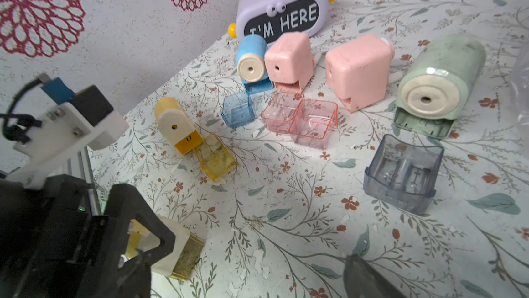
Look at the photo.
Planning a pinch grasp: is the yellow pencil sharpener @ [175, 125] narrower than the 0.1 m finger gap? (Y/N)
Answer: Y
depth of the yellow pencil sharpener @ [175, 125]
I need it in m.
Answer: Approx. 0.341 m
